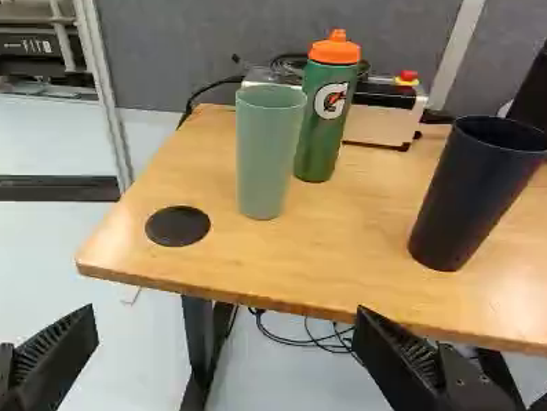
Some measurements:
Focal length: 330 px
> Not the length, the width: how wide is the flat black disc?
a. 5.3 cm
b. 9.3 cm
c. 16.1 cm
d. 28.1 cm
b. 9.3 cm
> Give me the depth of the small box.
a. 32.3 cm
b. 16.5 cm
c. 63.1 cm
c. 63.1 cm
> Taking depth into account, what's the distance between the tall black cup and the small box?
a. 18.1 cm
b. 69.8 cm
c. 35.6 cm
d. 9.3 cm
c. 35.6 cm
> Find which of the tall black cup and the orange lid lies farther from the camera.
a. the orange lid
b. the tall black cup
a. the orange lid
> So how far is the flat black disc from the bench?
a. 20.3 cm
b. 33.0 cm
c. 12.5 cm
a. 20.3 cm
